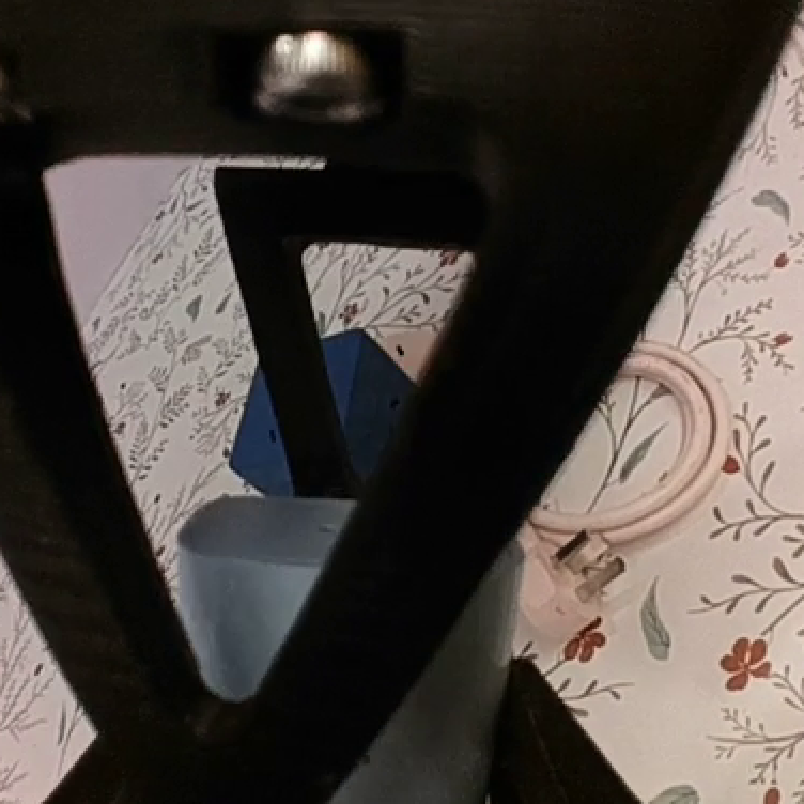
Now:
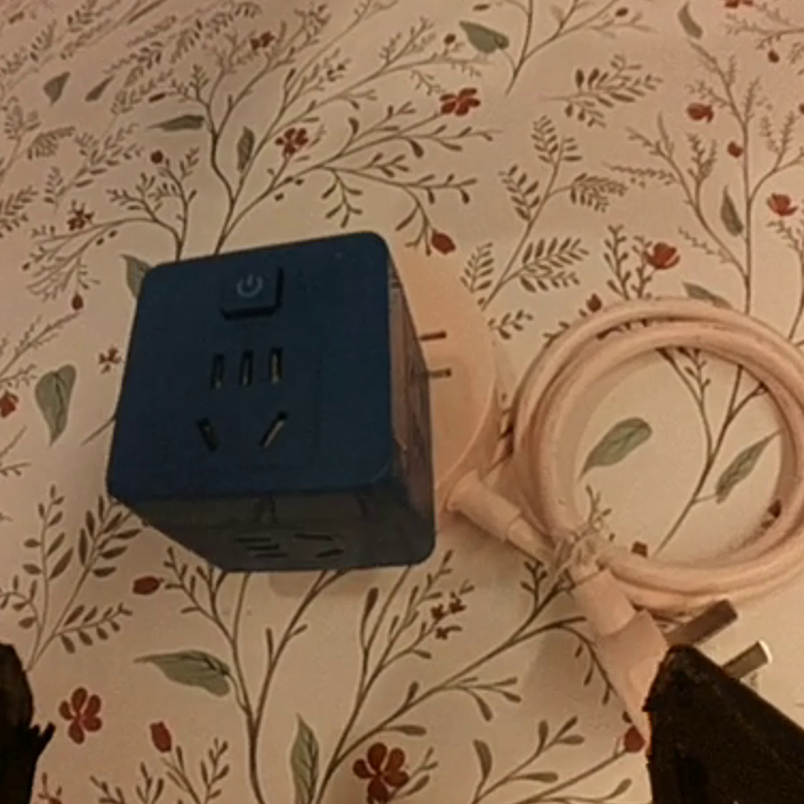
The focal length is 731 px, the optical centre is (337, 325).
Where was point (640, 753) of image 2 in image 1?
[575, 660]
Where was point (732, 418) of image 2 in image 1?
[632, 421]
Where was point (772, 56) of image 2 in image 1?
hidden
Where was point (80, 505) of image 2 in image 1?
hidden
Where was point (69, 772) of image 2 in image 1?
hidden
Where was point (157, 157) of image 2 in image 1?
hidden
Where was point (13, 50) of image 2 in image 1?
[160, 285]
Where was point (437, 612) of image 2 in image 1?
hidden
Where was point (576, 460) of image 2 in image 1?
hidden
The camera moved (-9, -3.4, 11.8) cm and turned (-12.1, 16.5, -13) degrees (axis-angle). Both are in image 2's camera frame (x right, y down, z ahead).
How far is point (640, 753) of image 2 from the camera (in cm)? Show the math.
In image 1: (575, 660)
Lens distortion: too large to triangulate
Depth ≈ 15.7 cm
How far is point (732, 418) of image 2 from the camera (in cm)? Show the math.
In image 1: (632, 421)
Lens distortion: too large to triangulate
Depth ≈ 20.1 cm
